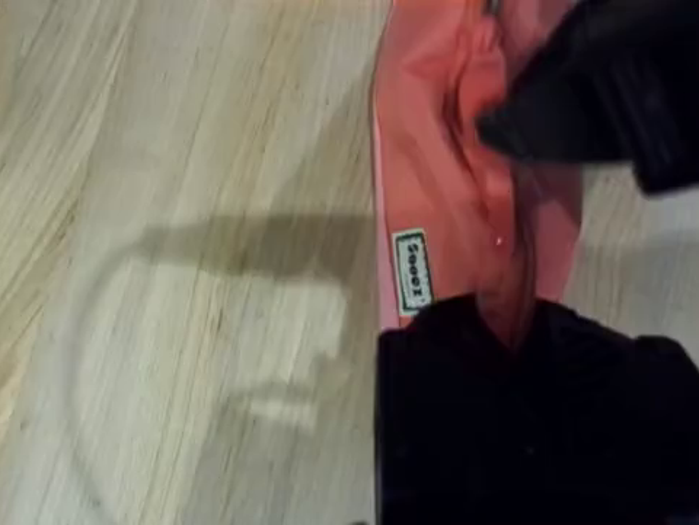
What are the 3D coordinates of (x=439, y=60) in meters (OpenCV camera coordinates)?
(0.031, -0.070, 0.185)

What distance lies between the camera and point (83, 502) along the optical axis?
255 mm

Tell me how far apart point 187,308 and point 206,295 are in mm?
11

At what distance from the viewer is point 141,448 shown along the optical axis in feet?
0.842

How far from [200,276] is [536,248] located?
15.9cm

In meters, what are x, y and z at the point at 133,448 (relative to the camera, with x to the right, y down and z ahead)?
(-0.103, 0.089, 0.256)

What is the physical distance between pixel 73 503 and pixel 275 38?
9.66 inches

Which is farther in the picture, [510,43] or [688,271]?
[688,271]

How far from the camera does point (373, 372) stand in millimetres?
260

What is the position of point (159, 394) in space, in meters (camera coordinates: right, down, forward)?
(-0.091, 0.064, 0.258)

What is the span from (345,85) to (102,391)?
7.51 inches

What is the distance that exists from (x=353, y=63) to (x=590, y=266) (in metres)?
0.157

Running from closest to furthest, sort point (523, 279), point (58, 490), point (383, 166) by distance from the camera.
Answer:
point (523, 279)
point (383, 166)
point (58, 490)

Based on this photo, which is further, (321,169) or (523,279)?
(321,169)

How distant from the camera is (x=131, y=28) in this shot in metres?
0.267

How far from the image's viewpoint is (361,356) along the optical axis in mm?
260

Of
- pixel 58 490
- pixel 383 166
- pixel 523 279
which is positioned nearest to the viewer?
pixel 523 279

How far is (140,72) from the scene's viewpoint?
10.48 inches

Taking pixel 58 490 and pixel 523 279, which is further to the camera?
pixel 58 490

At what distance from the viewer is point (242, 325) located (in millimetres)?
260

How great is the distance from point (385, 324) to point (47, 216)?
0.563 ft

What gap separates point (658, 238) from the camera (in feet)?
0.872

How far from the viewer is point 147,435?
0.257 m
